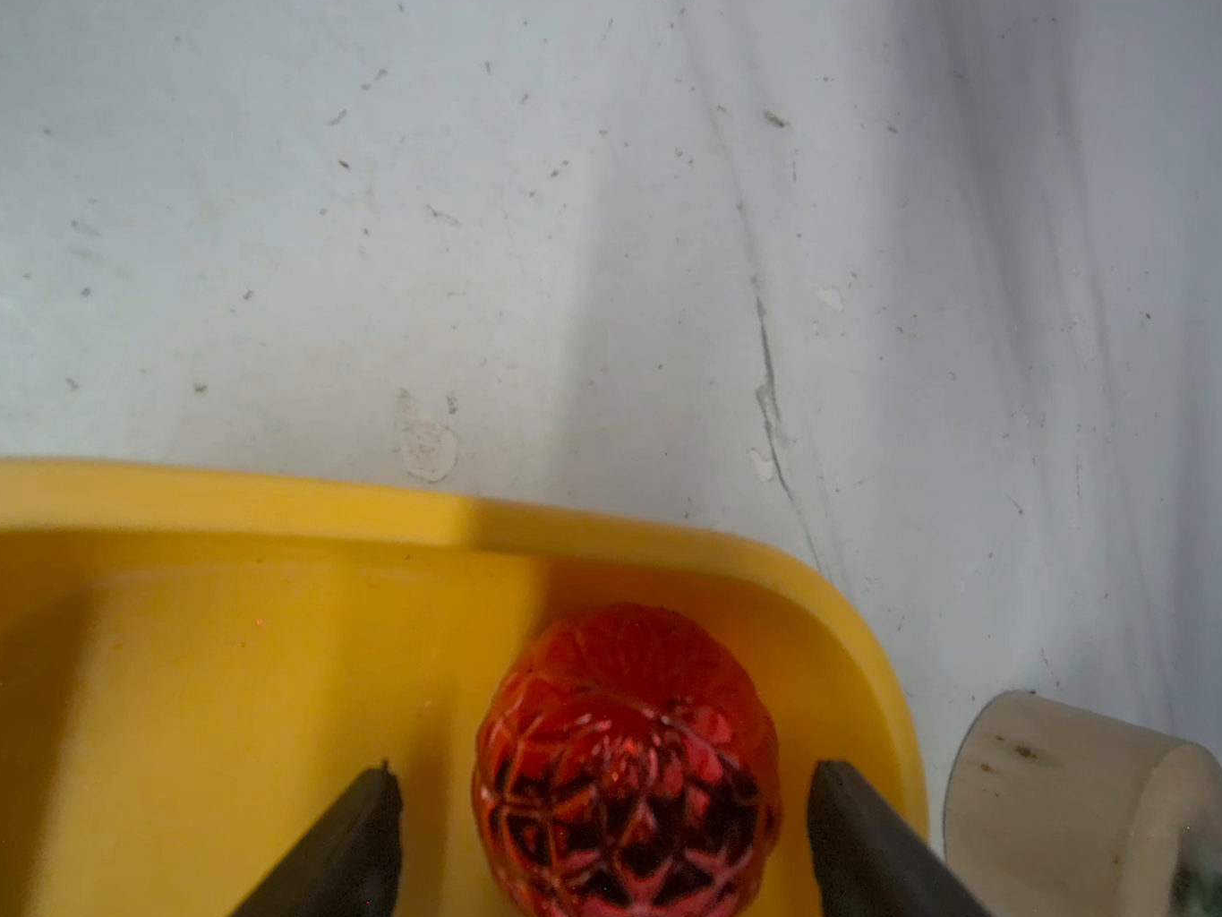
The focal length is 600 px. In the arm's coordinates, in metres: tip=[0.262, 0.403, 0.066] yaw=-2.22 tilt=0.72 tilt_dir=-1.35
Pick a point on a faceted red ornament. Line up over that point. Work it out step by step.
Faceted red ornament: pixel (625, 788)
Spot straight below the gripper: (600, 800)
Error right in the picture ≈ 0.003 m
Error up in the picture ≈ 0.001 m
Picture right, in the arm's axes = (cos(yaw), sin(yaw)) = (cos(-2.22), sin(-2.22)) = (-0.605, -0.797)
Picture up, in the arm's axes = (-sin(yaw), cos(yaw)) = (0.797, -0.605)
Move = error right × picture right + error up × picture up = 0.003 × (-0.605, -0.797) + 0.001 × (0.797, -0.605) = (-0.001, -0.003) m
New position = tip + move = (0.262, 0.403) + (-0.001, -0.003) = (0.261, 0.400) m
Distance to move = √((-0.001)² + (-0.003)²) = 0.003 m
Already lined up (within 0.02 m)? 0.003 < 0.02, so yes
